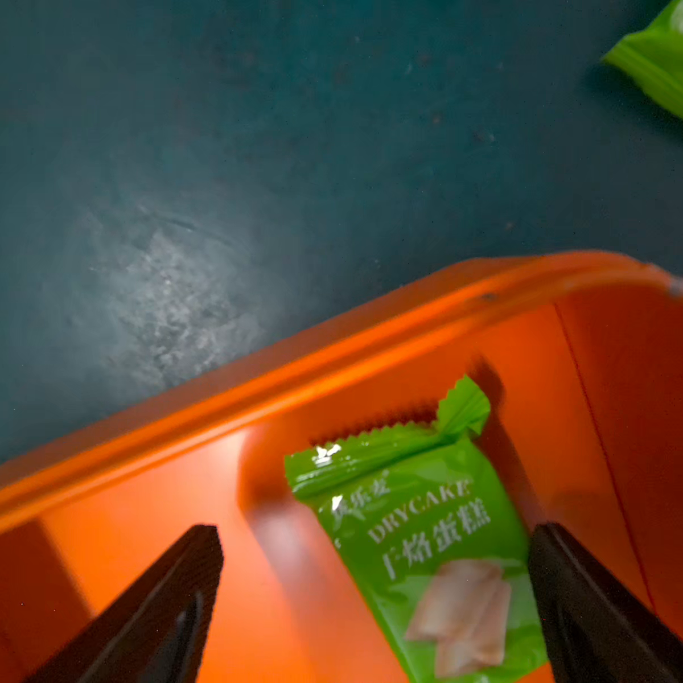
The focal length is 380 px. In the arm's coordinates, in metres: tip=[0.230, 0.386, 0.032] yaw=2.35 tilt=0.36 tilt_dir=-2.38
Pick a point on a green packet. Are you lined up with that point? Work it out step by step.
Green packet: pixel (402, 489)
Going straight down, the gripper lands at: (358, 550)
Offset right in the image ≈ 0.011 m
Offset up in the image ≈ 0.015 m
Image right, in the arm's axes = (cos(yaw), sin(yaw)) = (cos(2.35), sin(2.35)) = (-0.703, 0.711)
Image up, in the arm's axes = (-sin(yaw), cos(yaw)) = (-0.711, -0.703)
Move = offset right × image right + offset up × image up = 0.011 × (-0.703, 0.711) + 0.015 × (-0.711, -0.703) = (-0.018, -0.003) m
Target = tip + move = (0.230, 0.386) + (-0.018, -0.003) = (0.212, 0.383) m
Length of the move = √((-0.018)² + (-0.003)²) = 0.018 m
Lined up (within 0.02 m)? 0.018 < 0.02, so yes
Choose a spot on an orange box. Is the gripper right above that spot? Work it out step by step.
Orange box: pixel (576, 347)
Going straight down, the gripper lands at: (358, 550)
Offset right in the image ≈ 0.060 m
Offset up in the image ≈ 0.046 m
Image right, in the arm's axes = (cos(yaw), sin(yaw)) = (cos(2.35), sin(2.35)) = (-0.703, 0.711)
Image up, in the arm's axes = (-sin(yaw), cos(yaw)) = (-0.711, -0.703)
Move = offset right × image right + offset up × image up = 0.060 × (-0.703, 0.711) + 0.046 × (-0.711, -0.703) = (-0.075, 0.010) m
Target = tip + move = (0.230, 0.386) + (-0.075, 0.010) = (0.155, 0.396) m
Length of the move = √((-0.075)² + 0.010²) = 0.076 m
Lined up (within 0.02 m)? 0.076 ≥ 0.02, so no
